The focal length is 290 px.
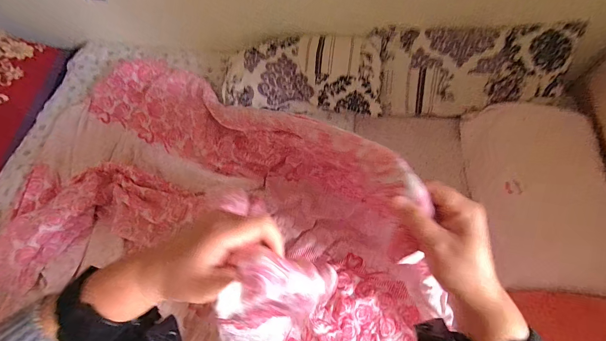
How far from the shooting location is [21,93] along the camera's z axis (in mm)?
1140

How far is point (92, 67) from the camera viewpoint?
3.950 ft

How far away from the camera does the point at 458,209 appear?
26.0 centimetres

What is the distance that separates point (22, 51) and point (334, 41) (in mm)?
1253

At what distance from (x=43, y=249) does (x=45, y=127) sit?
0.532m

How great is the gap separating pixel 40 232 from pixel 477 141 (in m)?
1.342

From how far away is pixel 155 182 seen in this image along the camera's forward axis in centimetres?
90.1

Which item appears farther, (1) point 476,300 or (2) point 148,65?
(2) point 148,65

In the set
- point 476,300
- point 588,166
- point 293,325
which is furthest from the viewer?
point 588,166

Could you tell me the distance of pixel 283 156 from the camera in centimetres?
91.6

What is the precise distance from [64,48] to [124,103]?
565mm

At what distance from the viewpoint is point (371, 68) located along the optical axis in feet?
3.269

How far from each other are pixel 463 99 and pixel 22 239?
137.1 cm

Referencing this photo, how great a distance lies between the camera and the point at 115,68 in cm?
114.8

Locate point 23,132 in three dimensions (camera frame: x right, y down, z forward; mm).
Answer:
(-1095, -150, 1146)

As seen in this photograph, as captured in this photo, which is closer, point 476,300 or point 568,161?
point 476,300

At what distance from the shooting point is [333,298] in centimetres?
81.1

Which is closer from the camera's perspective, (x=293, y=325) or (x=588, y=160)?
(x=293, y=325)

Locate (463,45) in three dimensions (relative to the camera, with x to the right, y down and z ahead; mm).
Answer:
(525, -410, 959)

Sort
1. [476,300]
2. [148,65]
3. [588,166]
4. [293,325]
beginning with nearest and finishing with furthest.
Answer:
[476,300] → [293,325] → [588,166] → [148,65]

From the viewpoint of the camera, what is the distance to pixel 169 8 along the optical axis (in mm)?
1437

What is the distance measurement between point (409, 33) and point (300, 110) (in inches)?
17.95

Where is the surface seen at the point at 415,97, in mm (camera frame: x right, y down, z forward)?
(399, -261, 1040)
